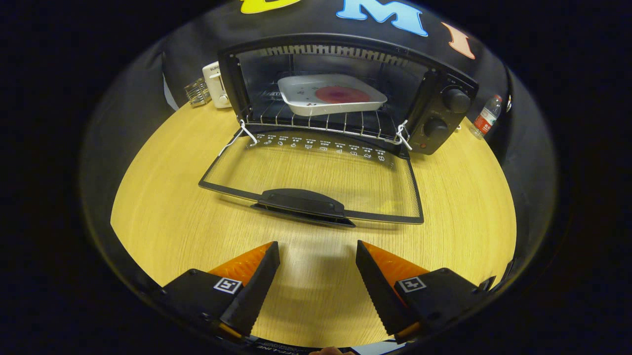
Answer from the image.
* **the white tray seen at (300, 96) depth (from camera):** 8in
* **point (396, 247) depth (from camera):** 6in
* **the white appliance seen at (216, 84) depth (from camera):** 9in
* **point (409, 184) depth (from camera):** 7in
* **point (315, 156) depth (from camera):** 9in
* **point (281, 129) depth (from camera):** 9in
